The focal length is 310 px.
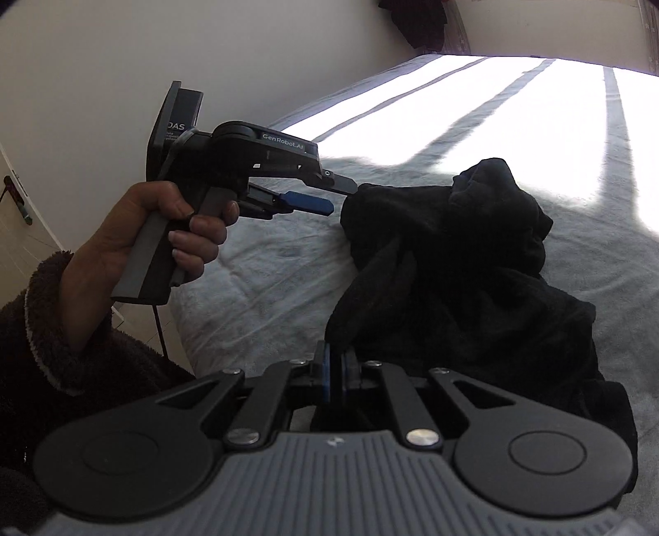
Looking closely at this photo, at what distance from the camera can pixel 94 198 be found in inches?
46.10

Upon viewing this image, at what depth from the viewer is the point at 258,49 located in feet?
4.522

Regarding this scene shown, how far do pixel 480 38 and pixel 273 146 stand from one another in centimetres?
265.7

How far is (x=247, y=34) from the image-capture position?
4.250 ft

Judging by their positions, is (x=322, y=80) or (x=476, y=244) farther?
(x=322, y=80)

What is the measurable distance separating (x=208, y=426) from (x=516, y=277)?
0.579 feet

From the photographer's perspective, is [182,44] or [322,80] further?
[322,80]

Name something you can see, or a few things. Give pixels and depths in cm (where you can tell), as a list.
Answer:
- dark fluffy sleeve (62, 354)
- black garment (466, 264): 18.5 cm

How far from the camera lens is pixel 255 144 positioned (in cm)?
19.6

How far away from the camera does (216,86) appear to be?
135.0 cm

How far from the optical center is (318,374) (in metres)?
0.097

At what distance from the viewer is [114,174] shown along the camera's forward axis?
1198 millimetres

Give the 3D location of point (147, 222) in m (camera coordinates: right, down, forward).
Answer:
(-0.141, -0.039, 0.199)

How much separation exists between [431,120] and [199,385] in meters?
0.597

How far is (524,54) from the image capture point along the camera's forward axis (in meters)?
1.531

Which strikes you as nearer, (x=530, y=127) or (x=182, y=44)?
(x=530, y=127)

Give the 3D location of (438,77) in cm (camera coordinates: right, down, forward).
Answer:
(35.8, -67.0, 84.8)

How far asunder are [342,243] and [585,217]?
0.256 m
